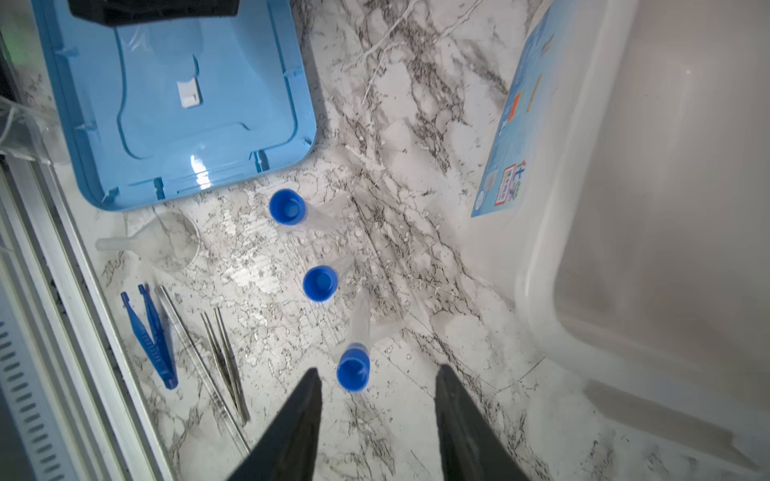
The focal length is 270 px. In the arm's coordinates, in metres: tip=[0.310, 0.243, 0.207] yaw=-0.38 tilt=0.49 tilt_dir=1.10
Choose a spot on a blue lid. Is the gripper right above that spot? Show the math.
Blue lid: pixel (354, 361)
Where the gripper would land: (362, 285)
Error right in the image: about -0.007 m
Error up in the image: about -0.008 m
Image right, in the arm's axes = (cos(yaw), sin(yaw)) = (cos(-0.38), sin(-0.38)) = (0.929, -0.371)
Image up, in the arm's axes = (-sin(yaw), cos(yaw)) = (0.371, 0.929)
Move = error right * image right + error up * image up = -0.007 * (0.929, -0.371) + (-0.008) * (0.371, 0.929) = (-0.009, -0.005) m
Target = tip + move = (0.310, 0.243) + (-0.009, -0.005) = (0.301, 0.238) m
Length of the move = sqrt((-0.009)^2 + (-0.005)^2) = 0.010 m
Lined up (within 0.02 m)? 0.010 < 0.02, so yes
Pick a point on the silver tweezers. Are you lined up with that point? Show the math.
Silver tweezers: pixel (223, 349)
Where the gripper would land: (362, 285)
Error right in the image: about -0.147 m
Error up in the image: about -0.062 m
Image right, in the arm's axes = (cos(yaw), sin(yaw)) = (cos(-0.38), sin(-0.38)) = (0.929, -0.371)
Image up, in the arm's axes = (-sin(yaw), cos(yaw)) = (0.371, 0.929)
Move = error right * image right + error up * image up = -0.147 * (0.929, -0.371) + (-0.062) * (0.371, 0.929) = (-0.160, -0.003) m
Target = tip + move = (0.310, 0.243) + (-0.160, -0.003) = (0.150, 0.240) m
Length of the move = sqrt((-0.160)^2 + (-0.003)^2) = 0.160 m
Lined up (within 0.02 m)? 0.160 >= 0.02, so no
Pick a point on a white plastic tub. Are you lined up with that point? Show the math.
White plastic tub: pixel (627, 253)
Where the gripper would land: (362, 285)
Error right in the image: about 0.285 m
Error up in the image: about 0.030 m
Image right, in the arm's axes = (cos(yaw), sin(yaw)) = (cos(-0.38), sin(-0.38)) = (0.929, -0.371)
Image up, in the arm's axes = (-sin(yaw), cos(yaw)) = (0.371, 0.929)
Move = error right * image right + error up * image up = 0.285 * (0.929, -0.371) + 0.030 * (0.371, 0.929) = (0.276, -0.078) m
Target = tip + move = (0.310, 0.243) + (0.276, -0.078) = (0.586, 0.165) m
Length of the move = sqrt(0.276^2 + (-0.078)^2) = 0.287 m
Lined up (within 0.02 m)? 0.287 >= 0.02, so no
